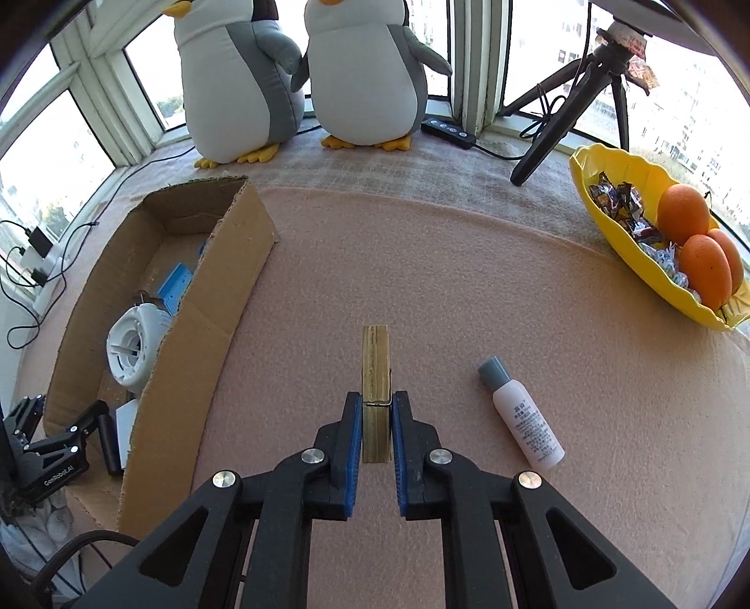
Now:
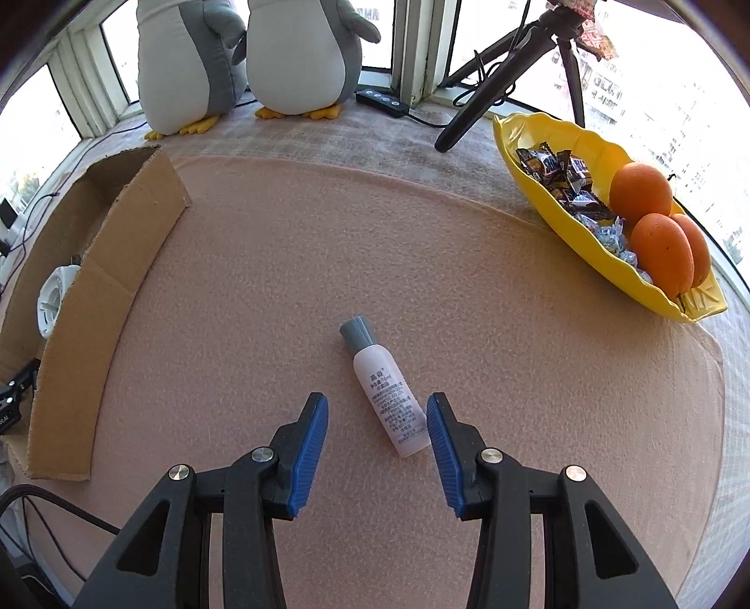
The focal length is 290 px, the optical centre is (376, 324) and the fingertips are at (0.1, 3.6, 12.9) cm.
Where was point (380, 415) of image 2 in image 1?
[521, 440]
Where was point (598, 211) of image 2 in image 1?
[652, 236]
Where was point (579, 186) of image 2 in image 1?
[638, 215]
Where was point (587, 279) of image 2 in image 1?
[652, 304]
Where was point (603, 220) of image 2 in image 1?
[656, 243]
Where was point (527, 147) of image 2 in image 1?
[592, 179]
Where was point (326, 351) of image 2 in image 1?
[464, 389]
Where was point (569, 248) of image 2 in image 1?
[639, 278]
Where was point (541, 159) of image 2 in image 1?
[607, 192]
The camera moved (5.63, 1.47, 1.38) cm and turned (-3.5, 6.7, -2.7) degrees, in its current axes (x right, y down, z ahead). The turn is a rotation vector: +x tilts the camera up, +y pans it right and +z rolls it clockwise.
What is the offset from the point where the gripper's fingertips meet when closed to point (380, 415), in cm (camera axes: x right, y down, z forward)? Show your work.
Match in image 1: (521, 440)
Lens distortion: too large to triangulate
Estimated depth ~ 12.7 cm
Right of the camera = (x - centre x) * depth / focal length = (380 - 376) * 12.7 / 290 = 0.2 cm
Down from the camera = (y - centre y) * depth / focal length = (415 - 324) * 12.7 / 290 = 4.0 cm
From the fingertips = (right, down, depth) - fingertips = (0.2, 4.0, 12.7) - (0.1, 3.6, 12.9) = (0.1, 0.4, -0.2) cm
If I closed now, would that point be between the fingertips? yes
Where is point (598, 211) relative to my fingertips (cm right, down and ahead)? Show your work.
Match in image 1: (652, 236)
Lens distortion: too large to triangulate
Estimated depth ~ 18.5 cm
Right of the camera ~ 19.6 cm
Down from the camera ~ -9.9 cm
From the fingertips = (right, down, depth) - fingertips = (19.6, -9.9, 18.5) - (0.1, 3.6, 12.9) = (19.5, -13.5, 5.6) cm
If I closed now, would that point be between the fingertips? no
